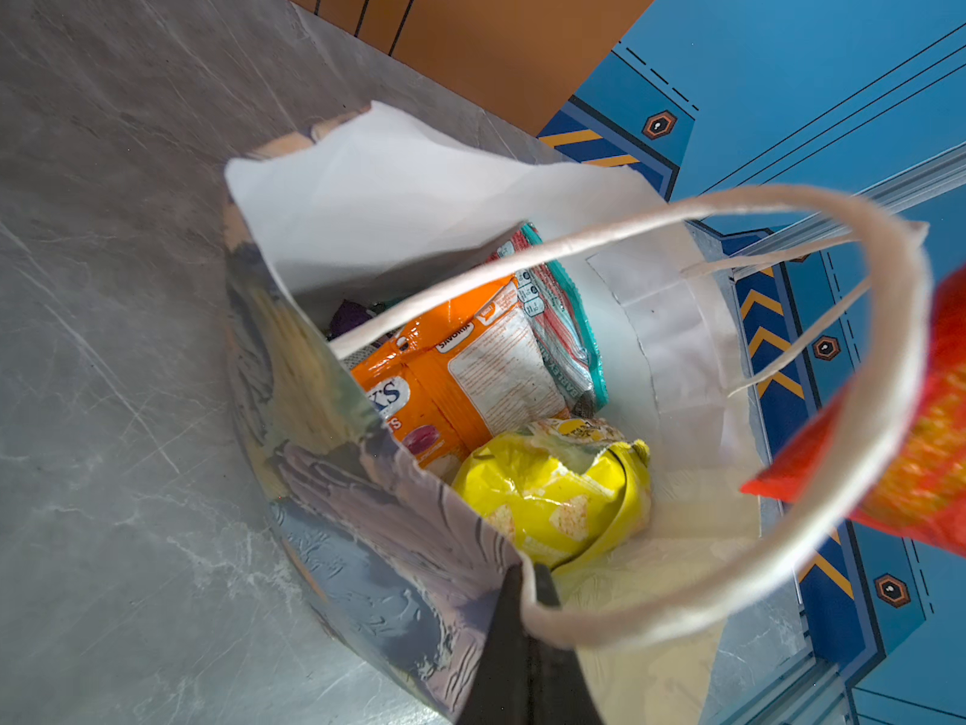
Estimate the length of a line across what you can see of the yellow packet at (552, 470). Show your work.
True size ~ 7.7 cm
Edge pixels: (510, 432), (628, 537)
Size in the image = sqrt((628 - 510)**2 + (537 - 432)**2) = 158 px
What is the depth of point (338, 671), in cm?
28.3
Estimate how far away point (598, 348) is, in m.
0.24
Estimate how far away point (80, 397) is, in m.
0.24
